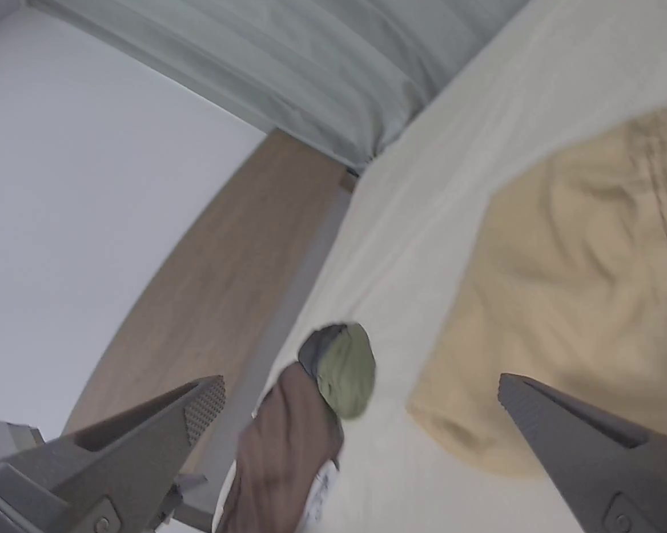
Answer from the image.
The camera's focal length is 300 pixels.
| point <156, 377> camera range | 80.6 cm |
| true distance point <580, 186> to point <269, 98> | 131.6 cm |
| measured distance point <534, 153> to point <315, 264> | 90.4 cm |
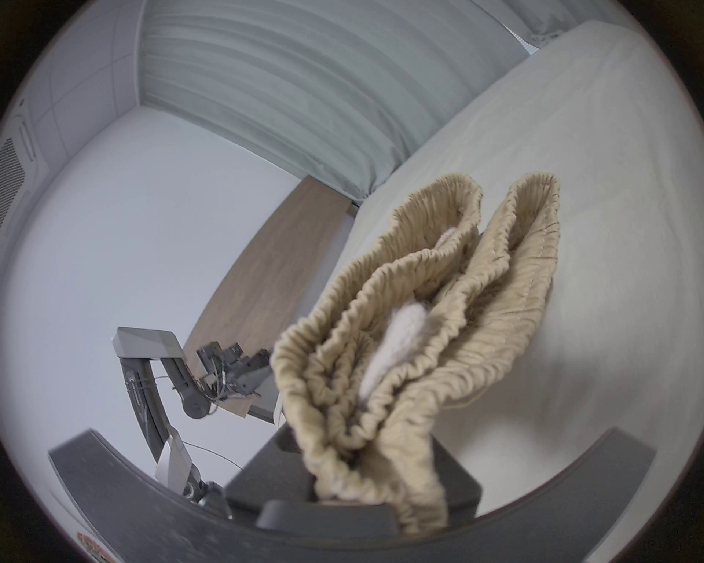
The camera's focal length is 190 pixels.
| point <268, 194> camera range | 114.8 cm |
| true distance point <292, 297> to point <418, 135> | 113.4 cm |
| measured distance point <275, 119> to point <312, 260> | 98.7 cm |
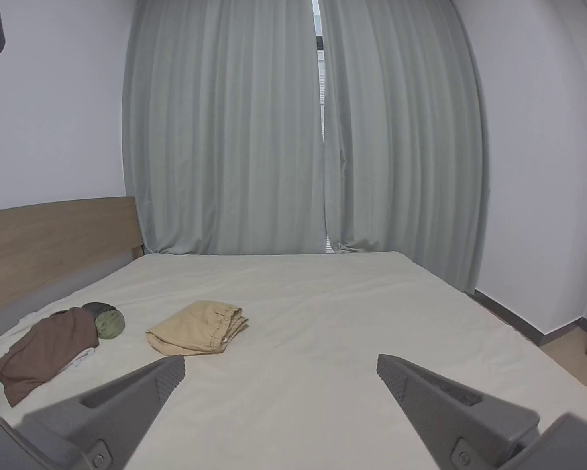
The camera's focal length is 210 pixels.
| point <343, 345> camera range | 51.6 cm |
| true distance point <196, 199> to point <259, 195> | 45.6 cm |
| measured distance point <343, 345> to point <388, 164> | 124.1 cm |
